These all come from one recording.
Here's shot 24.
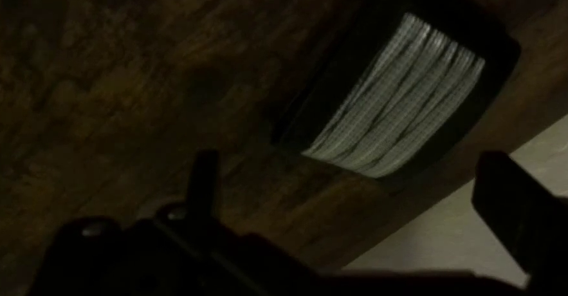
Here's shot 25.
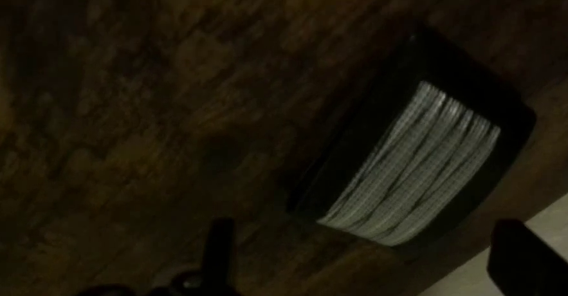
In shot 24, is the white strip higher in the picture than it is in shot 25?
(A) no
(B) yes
B
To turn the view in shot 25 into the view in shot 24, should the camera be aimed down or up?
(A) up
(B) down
B
